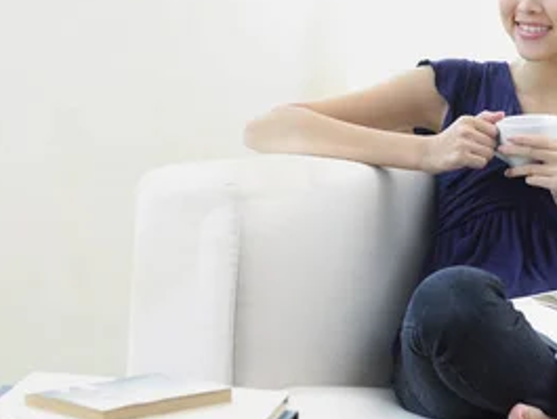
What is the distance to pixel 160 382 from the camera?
6.11ft

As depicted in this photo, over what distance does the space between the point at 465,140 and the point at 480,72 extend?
28 centimetres

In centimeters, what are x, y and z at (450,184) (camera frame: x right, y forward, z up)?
(24, 268, 3)

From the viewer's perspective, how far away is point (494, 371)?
7.37 feet

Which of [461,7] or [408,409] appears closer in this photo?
[408,409]

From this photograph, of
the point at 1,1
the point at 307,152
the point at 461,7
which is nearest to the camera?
the point at 307,152

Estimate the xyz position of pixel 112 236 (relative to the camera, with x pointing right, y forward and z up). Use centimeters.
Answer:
(-30, 354, -5)

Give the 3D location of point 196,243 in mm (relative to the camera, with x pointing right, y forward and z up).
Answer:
(-101, 2434, -42)

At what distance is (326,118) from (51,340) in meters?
0.97

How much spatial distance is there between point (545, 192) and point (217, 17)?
48.8 inches

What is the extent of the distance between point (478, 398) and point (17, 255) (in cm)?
128

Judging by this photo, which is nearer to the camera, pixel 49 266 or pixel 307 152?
pixel 307 152

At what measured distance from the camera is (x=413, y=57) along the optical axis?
4.35 m

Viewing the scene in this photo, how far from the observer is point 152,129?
361 centimetres

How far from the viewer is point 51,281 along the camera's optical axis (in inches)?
135

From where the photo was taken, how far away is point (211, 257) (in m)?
2.43

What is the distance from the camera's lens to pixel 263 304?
2.45 m

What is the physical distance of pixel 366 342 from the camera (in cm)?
257

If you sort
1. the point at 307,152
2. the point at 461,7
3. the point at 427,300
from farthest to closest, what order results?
the point at 461,7 > the point at 307,152 > the point at 427,300

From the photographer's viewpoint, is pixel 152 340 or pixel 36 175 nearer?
pixel 152 340

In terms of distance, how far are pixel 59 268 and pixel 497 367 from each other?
1.36 meters

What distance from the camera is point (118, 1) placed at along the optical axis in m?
3.49

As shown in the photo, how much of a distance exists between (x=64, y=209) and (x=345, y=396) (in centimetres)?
111
